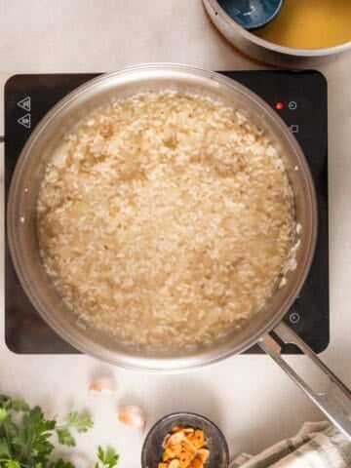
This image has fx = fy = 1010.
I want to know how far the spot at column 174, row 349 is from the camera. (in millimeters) About 889 millimeters.
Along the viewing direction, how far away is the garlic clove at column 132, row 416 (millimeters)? I'd say 917 millimeters.
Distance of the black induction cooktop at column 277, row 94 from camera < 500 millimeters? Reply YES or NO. NO
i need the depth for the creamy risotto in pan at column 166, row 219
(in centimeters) Its depth is about 88.6 centimeters.
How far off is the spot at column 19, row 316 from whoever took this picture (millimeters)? Estimated at 927 millimeters.
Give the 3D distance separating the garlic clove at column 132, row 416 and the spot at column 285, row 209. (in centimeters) Straight line: 23.4 centimeters.
